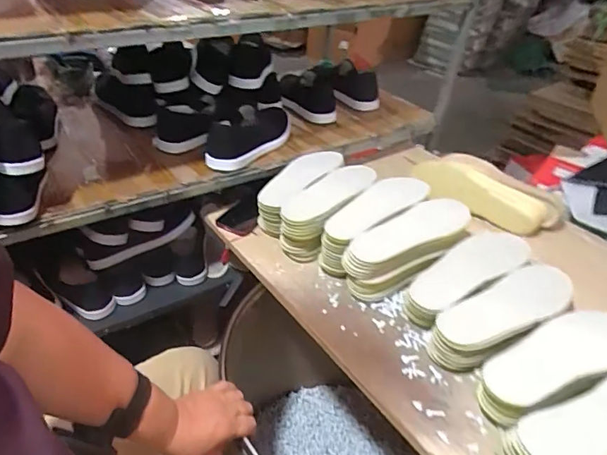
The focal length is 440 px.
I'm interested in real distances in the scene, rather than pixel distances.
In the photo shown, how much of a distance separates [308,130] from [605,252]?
2.177 feet

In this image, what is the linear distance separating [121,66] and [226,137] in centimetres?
37.3

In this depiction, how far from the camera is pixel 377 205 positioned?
0.797 metres

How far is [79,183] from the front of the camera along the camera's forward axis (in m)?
0.848

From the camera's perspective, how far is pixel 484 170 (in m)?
0.939

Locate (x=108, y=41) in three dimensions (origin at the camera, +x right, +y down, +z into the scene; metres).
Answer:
(-0.293, -0.277, 0.659)

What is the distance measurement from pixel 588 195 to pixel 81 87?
4.097 ft

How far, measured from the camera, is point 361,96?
1234mm

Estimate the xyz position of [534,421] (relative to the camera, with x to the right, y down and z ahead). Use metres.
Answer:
(0.260, 0.221, 0.516)

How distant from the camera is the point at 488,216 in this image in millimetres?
924

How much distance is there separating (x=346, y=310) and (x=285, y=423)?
0.473 meters

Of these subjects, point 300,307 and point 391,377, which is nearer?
point 391,377

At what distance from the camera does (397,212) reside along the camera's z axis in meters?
0.793

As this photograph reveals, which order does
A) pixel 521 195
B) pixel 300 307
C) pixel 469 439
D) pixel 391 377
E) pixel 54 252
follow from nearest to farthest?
pixel 469 439, pixel 391 377, pixel 300 307, pixel 521 195, pixel 54 252

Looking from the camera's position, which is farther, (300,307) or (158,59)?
(158,59)

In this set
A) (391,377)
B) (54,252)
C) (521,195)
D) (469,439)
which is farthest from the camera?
(54,252)

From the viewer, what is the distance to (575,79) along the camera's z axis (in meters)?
2.284

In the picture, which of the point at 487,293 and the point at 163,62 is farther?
the point at 163,62

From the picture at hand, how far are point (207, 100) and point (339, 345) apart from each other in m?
0.668

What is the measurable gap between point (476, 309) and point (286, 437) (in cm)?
55.6

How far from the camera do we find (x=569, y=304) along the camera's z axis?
27.81 inches

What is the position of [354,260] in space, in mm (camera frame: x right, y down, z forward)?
(79, 53, 706)

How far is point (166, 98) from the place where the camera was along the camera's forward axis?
3.477 feet
